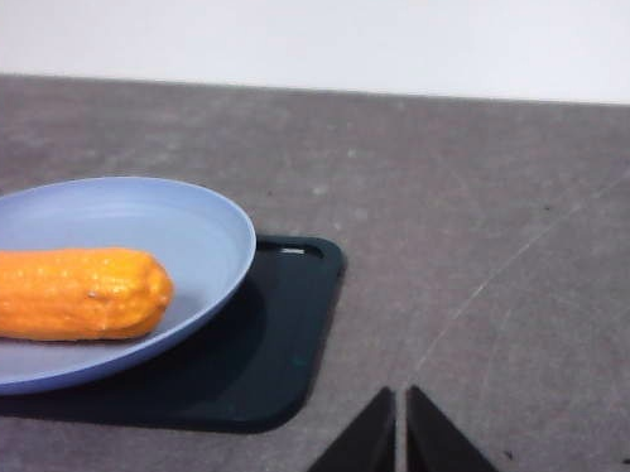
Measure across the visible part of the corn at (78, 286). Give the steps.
Physical size ≈ 4.5 cm
Opposite edges: (78, 249), (78, 340)
Size in the image = 340 - 249 = 91 px
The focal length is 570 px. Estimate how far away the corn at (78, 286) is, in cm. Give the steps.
Distance from the camera = focal length · physical size / size in the image = 570 · 4.5 / 91 = 28.2 cm
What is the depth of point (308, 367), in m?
0.285
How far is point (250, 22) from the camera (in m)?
0.672
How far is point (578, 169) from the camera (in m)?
0.527
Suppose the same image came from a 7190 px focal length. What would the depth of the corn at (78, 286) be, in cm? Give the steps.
Distance from the camera = focal length · physical size / size in the image = 7190 · 4.5 / 91 = 355.5 cm
